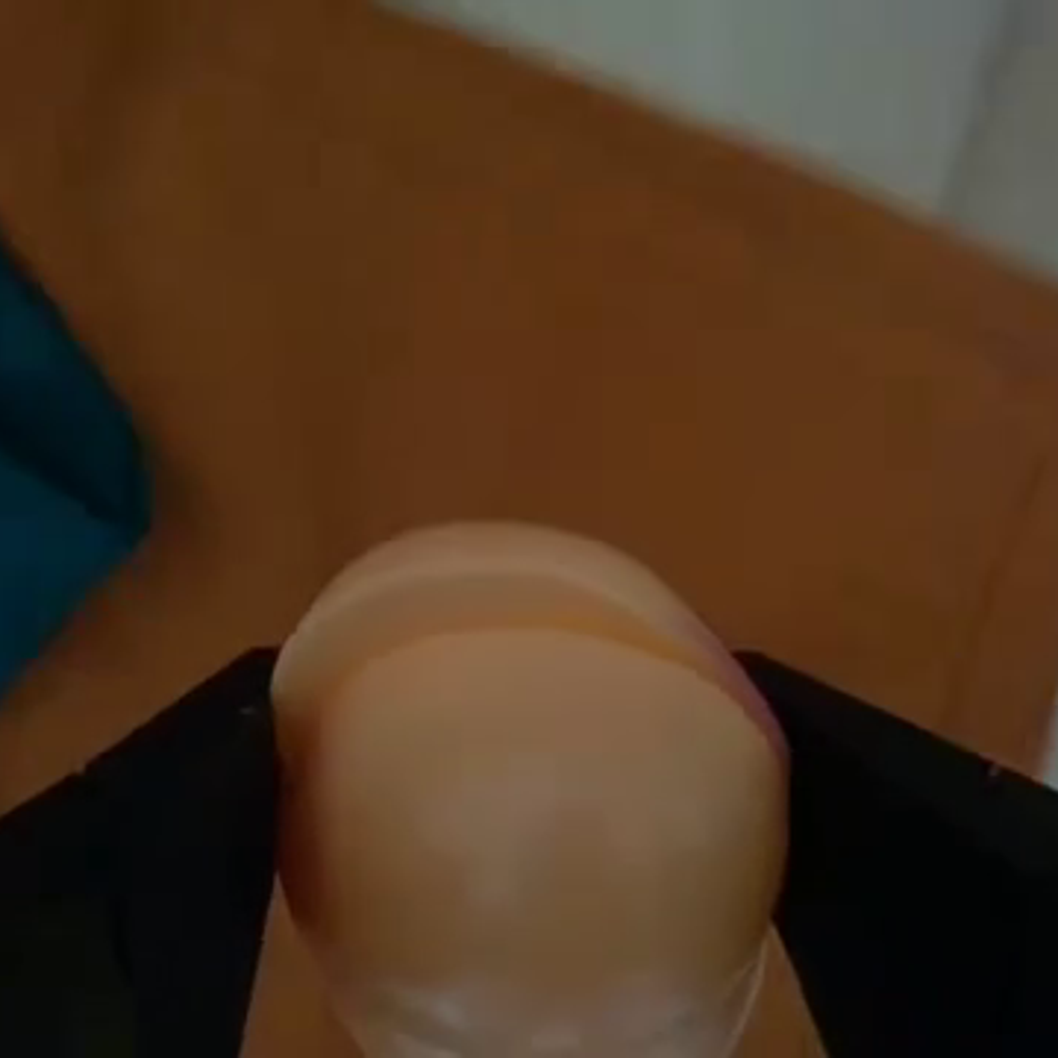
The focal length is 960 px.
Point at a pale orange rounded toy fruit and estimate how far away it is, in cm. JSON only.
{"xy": [527, 783], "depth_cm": 7.8}
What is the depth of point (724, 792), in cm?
8.0
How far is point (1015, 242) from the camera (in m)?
0.176
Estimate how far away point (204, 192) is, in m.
0.146
